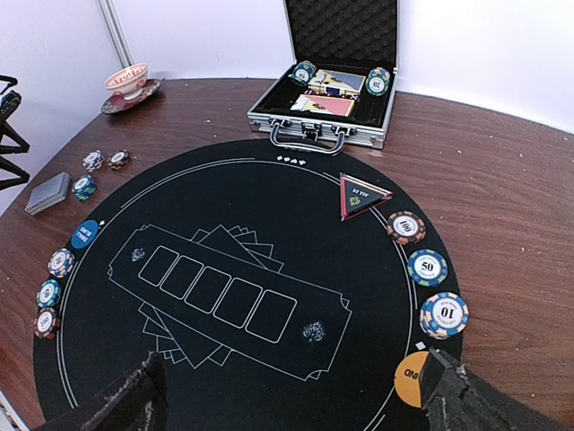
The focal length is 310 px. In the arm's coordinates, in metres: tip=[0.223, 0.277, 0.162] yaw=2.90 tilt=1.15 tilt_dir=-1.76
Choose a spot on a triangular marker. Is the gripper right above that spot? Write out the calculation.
Triangular marker: at (360, 195)
Spot straight below the gripper: (319, 411)
Gap right in the picture ≈ 0.060 m
Gap up in the picture ≈ 0.222 m
Picture right, in the arm's axes = (cos(yaw), sin(yaw)) = (cos(2.90), sin(2.90)) = (-0.971, 0.239)
Picture up, in the arm's axes = (-sin(yaw), cos(yaw)) = (-0.239, -0.971)
Move = gap right × picture right + gap up × picture up = 0.060 × (-0.971, 0.239) + 0.222 × (-0.239, -0.971) = (-0.111, -0.201) m
New position = tip + move = (0.223, 0.277) + (-0.111, -0.201) = (0.112, 0.076) m
Length of the move = √((-0.111)² + (-0.201)²) = 0.230 m
Lined up (within 0.02 m)? 0.230 ≥ 0.02, so no
